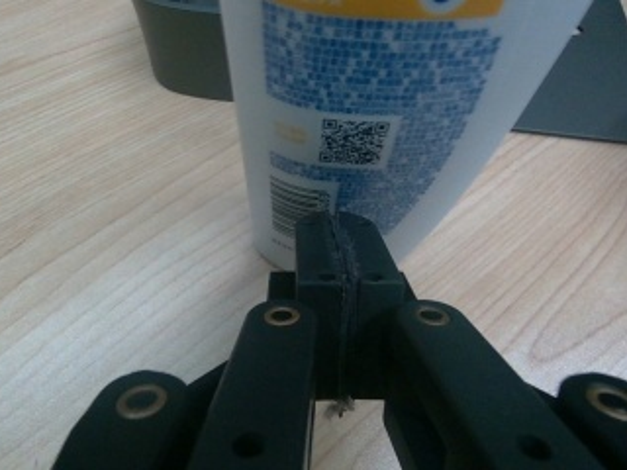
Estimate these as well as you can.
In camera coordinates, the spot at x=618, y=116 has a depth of 18.2 centimeters.
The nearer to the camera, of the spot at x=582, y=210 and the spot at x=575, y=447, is the spot at x=575, y=447.
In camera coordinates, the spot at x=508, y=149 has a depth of 17.3 centimeters.
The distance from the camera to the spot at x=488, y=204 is 16.0 centimeters.
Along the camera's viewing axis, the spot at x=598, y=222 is 15.8 centimeters out.
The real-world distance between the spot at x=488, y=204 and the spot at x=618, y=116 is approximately 7.6 centimeters.
